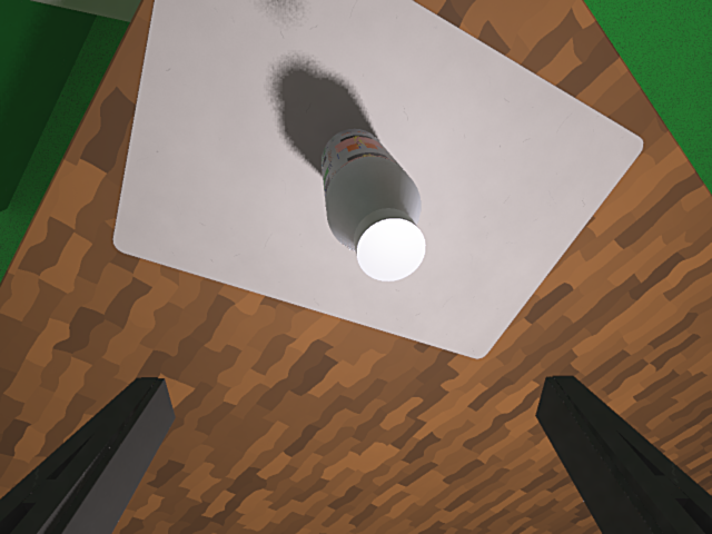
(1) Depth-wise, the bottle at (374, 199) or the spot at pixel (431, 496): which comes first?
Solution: From the camera's viewpoint, the closer of the bottle at (374, 199) and the spot at pixel (431, 496) is the bottle at (374, 199).
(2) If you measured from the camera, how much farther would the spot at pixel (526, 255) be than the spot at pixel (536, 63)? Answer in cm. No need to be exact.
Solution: From the viewpoint, the spot at pixel (526, 255) is farther than the spot at pixel (536, 63) by approximately 8 cm.
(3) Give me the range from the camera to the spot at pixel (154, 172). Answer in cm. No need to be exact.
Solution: The camera is separated from the spot at pixel (154, 172) by 29 cm.
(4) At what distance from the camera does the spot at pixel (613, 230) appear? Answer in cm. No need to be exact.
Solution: From the look of it, the spot at pixel (613, 230) is 36 cm from the camera.
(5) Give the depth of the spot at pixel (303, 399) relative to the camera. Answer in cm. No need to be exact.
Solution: The camera is separated from the spot at pixel (303, 399) by 43 cm.
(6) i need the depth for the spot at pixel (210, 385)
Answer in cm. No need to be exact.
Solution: In this image, the depth of the spot at pixel (210, 385) is roughly 40 cm.
